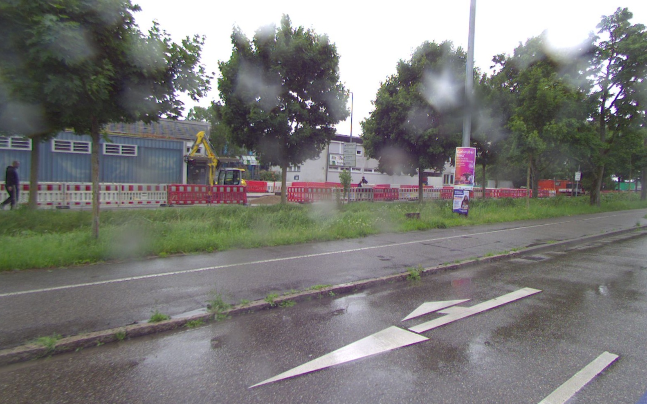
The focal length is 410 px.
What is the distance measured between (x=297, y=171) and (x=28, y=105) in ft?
134

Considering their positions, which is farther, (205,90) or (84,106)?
(205,90)

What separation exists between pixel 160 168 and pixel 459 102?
22.0 meters

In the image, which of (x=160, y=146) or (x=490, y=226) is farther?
(x=160, y=146)

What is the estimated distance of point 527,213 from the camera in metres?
18.4

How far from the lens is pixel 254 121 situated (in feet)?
55.7

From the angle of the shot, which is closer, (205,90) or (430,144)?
(205,90)

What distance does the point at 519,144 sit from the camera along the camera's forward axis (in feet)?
62.6

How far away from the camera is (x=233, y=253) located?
8042 mm

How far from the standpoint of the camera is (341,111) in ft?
63.3

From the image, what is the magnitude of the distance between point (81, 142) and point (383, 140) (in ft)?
65.6

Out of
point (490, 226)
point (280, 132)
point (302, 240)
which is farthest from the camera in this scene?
point (280, 132)

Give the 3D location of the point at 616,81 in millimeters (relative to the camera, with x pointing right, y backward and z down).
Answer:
(19050, -25548, -7516)

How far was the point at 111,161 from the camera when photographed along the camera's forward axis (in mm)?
28802

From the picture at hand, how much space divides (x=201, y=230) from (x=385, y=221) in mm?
5489

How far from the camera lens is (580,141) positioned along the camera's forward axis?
2425cm

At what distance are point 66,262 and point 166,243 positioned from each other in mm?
1624

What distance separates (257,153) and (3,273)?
50.6 feet

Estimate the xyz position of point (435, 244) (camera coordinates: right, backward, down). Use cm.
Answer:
(267, -958, 96)

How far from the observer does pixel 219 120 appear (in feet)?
66.1

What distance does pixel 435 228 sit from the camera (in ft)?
42.8

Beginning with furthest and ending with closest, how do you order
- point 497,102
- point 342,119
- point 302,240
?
1. point 497,102
2. point 342,119
3. point 302,240

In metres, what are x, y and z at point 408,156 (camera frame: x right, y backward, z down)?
(6.11, -28.84, -3.15)
